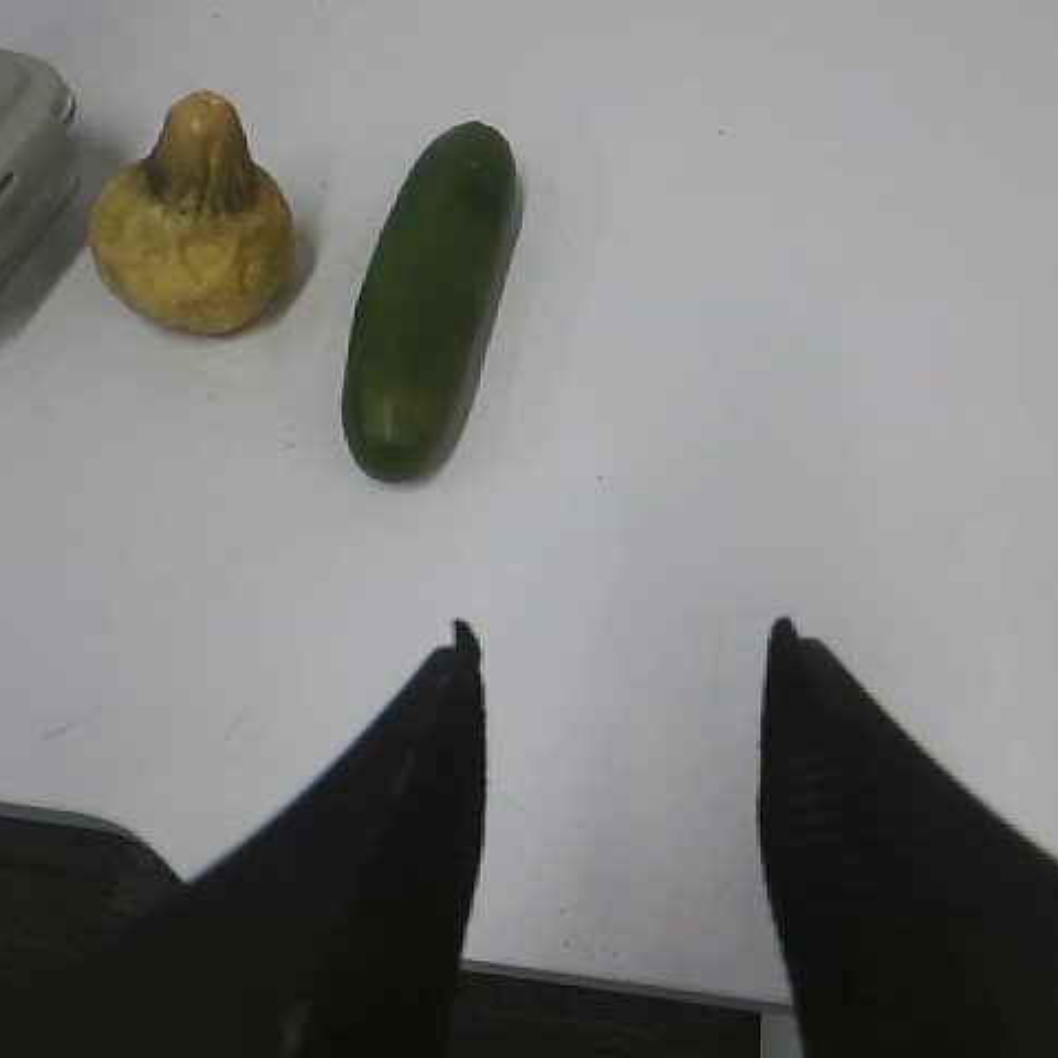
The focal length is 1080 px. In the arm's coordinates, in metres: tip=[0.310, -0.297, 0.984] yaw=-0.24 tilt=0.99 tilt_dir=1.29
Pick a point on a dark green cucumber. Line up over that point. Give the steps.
Dark green cucumber: pixel (426, 303)
Where the gripper would land: (560, 992)
Gap right in the image ≈ -0.054 m
Gap up in the image ≈ 0.226 m
Image right, in the arm's axes = (cos(yaw), sin(yaw)) = (cos(-0.24), sin(-0.24)) = (0.971, -0.238)
Image up, in the arm's axes = (-sin(yaw), cos(yaw)) = (0.238, 0.971)
Move = gap right × image right + gap up × image up = -0.054 × (0.971, -0.238) + 0.226 × (0.238, 0.971) = (0.001, 0.232) m
Goal = tip + move = (0.310, -0.297) + (0.001, 0.232) = (0.311, -0.065) m
Distance to move = √(0.001² + 0.232²) = 0.232 m
Lined up already (within 0.02 m)? 0.232 ≥ 0.02, so no
